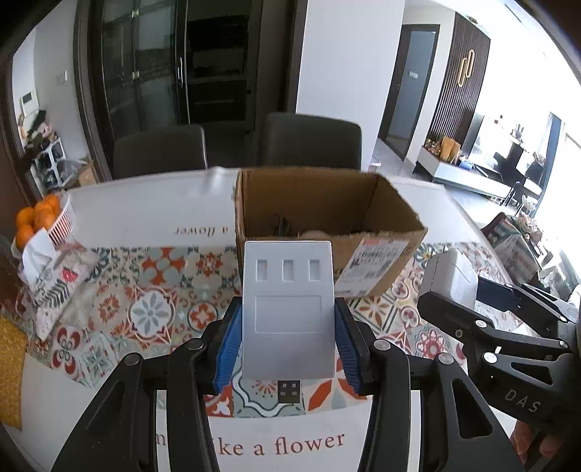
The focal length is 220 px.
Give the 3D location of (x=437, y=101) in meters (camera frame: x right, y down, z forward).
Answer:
(1.731, -1.688, 1.728)

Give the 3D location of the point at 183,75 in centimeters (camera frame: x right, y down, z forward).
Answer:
(-67.3, -110.9, 100.5)

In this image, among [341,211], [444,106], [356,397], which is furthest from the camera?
[444,106]

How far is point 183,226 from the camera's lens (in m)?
0.44

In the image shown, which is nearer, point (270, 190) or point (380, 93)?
point (270, 190)

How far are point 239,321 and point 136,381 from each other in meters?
0.06

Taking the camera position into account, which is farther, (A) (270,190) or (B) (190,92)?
(B) (190,92)

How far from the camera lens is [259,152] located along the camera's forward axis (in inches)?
30.26

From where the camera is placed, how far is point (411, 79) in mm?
2434

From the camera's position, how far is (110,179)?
1.40 metres

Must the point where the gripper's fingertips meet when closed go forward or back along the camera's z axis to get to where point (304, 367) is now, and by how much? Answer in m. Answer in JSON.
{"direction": "back", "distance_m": 0.026}

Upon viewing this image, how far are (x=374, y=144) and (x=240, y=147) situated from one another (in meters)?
1.56

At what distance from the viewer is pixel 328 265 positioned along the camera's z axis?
0.398 feet

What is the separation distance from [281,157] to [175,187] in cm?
39.6

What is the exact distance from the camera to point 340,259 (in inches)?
10.19

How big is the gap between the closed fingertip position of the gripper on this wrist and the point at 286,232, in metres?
0.24

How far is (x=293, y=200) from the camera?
0.37m

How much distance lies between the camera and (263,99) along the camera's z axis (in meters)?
1.34

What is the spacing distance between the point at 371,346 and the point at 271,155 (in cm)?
78.1

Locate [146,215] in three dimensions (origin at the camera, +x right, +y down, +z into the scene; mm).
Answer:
(-344, -76, 459)

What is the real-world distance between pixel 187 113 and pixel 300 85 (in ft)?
2.57

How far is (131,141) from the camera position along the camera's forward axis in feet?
1.85

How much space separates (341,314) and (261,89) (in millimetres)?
1646

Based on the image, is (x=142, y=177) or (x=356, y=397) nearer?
(x=356, y=397)

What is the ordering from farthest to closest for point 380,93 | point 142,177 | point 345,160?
point 380,93 → point 345,160 → point 142,177

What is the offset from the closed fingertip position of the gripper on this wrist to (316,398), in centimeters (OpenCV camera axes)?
(3.8, 16.9, 11.7)

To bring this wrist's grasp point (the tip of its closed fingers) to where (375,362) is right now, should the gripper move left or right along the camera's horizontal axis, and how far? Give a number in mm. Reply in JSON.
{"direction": "right", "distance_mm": 33}
